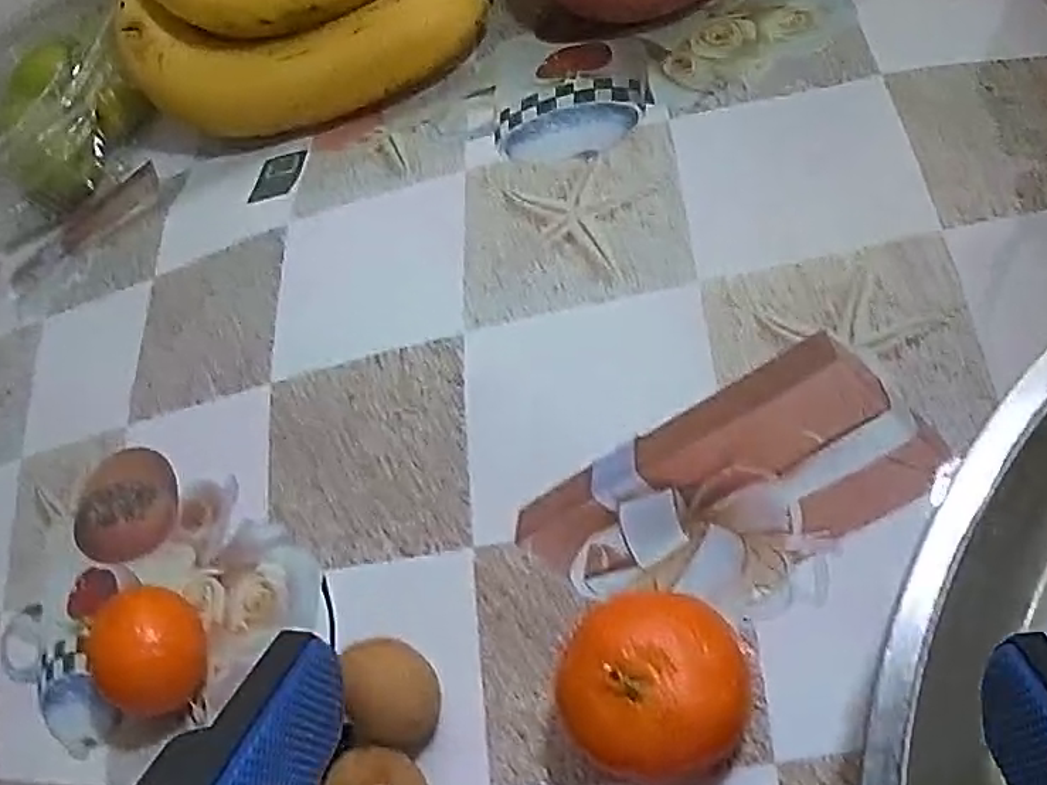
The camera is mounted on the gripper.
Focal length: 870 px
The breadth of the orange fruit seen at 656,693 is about 4 centimeters.
